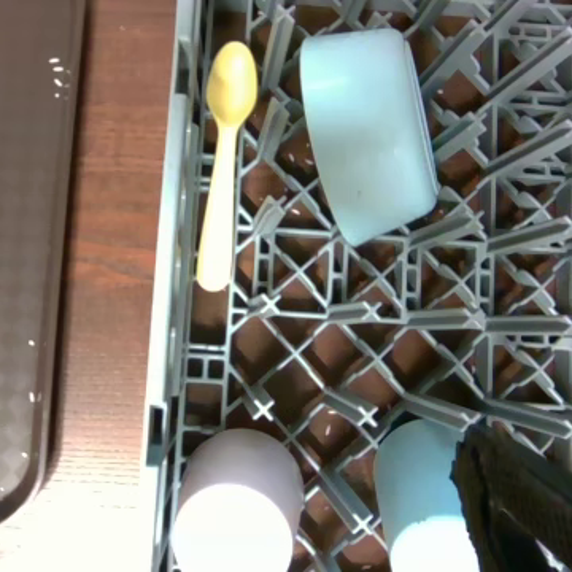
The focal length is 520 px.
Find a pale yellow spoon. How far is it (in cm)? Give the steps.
Pixel: (232, 92)
Edges: (221, 289), (234, 41)
Apparent size = √((234 − 221)² + (289 − 41)²) = 248 px
Physical size ≈ 15.9 cm
Depth = focal length × physical size ÷ apparent size = 520 × 15.9 ÷ 248 = 33.3 cm
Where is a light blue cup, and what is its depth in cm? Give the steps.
Pixel: (359, 73)
Edges: (347, 33), (388, 231)
Apparent size = √((388 − 347)² + (231 − 33)²) = 202 px
Physical size ≈ 10.1 cm
Depth = focal length × physical size ÷ apparent size = 520 × 10.1 ÷ 202 = 26.0 cm
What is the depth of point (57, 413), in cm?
34.9
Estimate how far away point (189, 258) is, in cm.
32.3
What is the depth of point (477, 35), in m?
0.284
